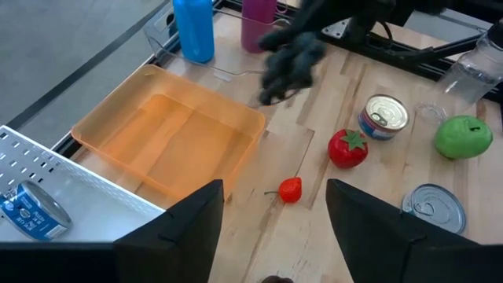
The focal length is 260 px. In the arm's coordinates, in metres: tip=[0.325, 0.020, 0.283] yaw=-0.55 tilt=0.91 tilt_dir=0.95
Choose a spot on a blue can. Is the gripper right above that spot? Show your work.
Blue can: pixel (27, 211)
Going straight down, the gripper lands at: (244, 269)
Error right in the image ≈ -0.263 m
Error up in the image ≈ 0.051 m
Image right, in the arm's axes = (cos(yaw), sin(yaw)) = (cos(-0.55), sin(-0.55)) = (0.853, -0.523)
Image up, in the arm's axes = (-sin(yaw), cos(yaw)) = (0.523, 0.853)
Move = error right × image right + error up × image up = -0.263 × (0.853, -0.523) + 0.051 × (0.523, 0.853) = (-0.198, 0.181) m
Goal = tip + move = (0.325, 0.020) + (-0.198, 0.181) = (0.127, 0.201) m
Length of the move = √((-0.198)² + 0.181²) = 0.268 m
Lined up (within 0.02 m)? 0.268 ≥ 0.02, so no
